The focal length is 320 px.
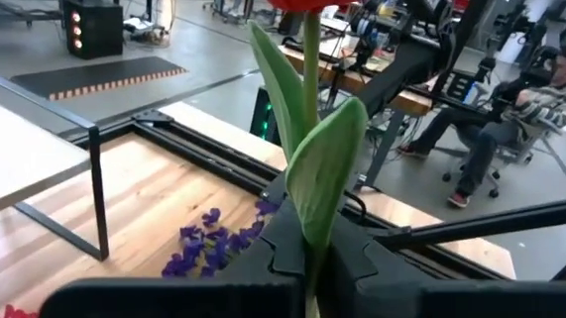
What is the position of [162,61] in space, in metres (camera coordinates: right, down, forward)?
(-1.343, -1.078, 3.535)

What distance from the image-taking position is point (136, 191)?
49.7cm

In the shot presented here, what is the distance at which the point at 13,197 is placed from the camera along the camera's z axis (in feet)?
0.819

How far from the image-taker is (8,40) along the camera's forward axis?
9.853 ft

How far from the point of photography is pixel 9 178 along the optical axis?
25.9 cm

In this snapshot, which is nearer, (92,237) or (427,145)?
(92,237)

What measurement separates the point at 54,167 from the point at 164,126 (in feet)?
1.263

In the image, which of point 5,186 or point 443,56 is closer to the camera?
point 5,186

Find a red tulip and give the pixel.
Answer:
(313,96)

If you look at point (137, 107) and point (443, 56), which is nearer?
point (443, 56)

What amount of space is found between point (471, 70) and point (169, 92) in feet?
8.191

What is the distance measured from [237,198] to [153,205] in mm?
134

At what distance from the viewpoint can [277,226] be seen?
0.081 m

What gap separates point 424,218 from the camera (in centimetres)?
62.5

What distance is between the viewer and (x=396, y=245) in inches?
19.38

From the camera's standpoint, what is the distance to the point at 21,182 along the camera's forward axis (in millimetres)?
259

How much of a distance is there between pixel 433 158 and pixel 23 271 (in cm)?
311.7

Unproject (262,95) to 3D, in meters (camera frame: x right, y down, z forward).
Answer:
(-0.140, -0.424, 2.148)
